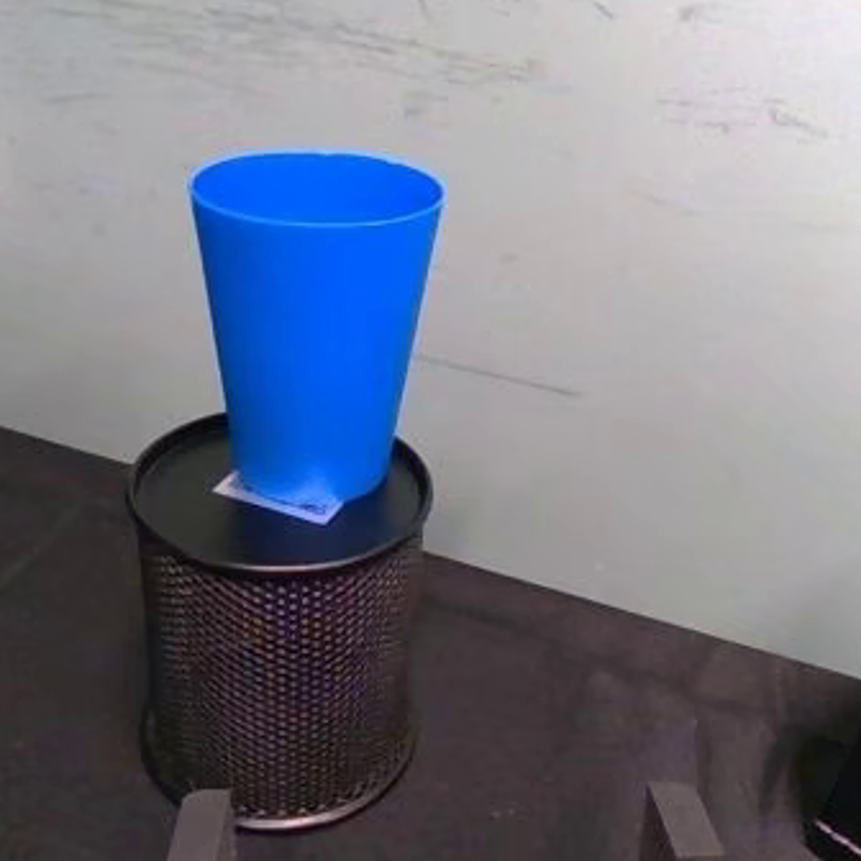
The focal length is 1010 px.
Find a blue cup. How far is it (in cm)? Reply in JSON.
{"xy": [319, 239], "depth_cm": 22.3}
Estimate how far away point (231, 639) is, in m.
0.258
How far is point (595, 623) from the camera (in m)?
0.380
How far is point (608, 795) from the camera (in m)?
0.312
